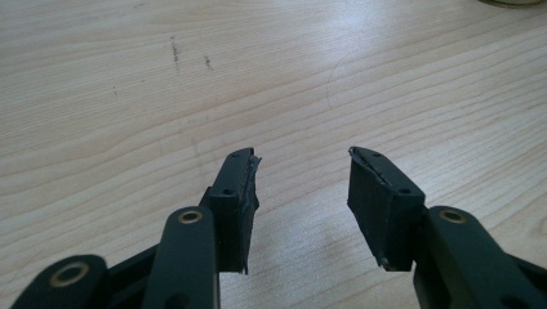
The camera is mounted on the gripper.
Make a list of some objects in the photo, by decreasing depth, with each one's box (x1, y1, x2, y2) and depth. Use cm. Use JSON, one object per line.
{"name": "round metallic gold object", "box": [178, 210, 203, 224], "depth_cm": 8.9}
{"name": "round metallic gold object", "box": [439, 210, 467, 224], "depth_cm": 8.6}
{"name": "round metallic gold object", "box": [49, 261, 89, 287], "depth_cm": 6.7}

